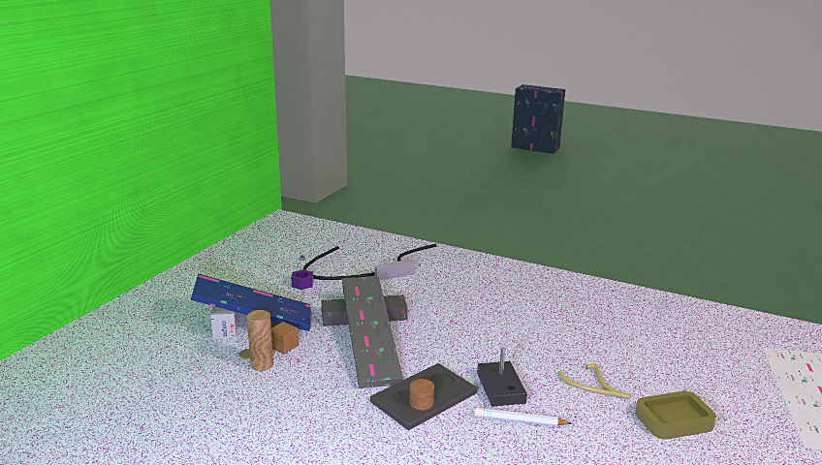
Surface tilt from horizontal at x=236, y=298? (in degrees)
21°
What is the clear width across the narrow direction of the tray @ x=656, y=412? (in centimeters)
4.1 cm
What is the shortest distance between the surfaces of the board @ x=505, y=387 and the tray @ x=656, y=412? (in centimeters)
12.5 cm
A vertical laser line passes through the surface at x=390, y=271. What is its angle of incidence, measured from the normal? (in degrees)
89°
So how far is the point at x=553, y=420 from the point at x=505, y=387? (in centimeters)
7.1 cm
